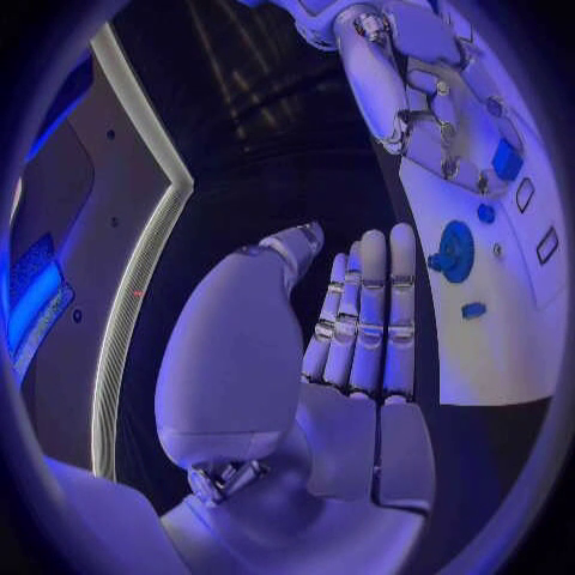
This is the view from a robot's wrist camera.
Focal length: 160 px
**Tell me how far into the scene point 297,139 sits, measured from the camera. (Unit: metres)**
1.006 metres

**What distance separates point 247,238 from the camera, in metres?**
0.831 metres

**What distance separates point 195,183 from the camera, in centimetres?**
146.1 centimetres

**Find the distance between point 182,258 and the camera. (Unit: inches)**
37.4 inches

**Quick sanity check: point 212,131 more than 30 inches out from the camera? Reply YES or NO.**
YES

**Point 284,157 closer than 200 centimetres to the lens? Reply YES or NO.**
YES

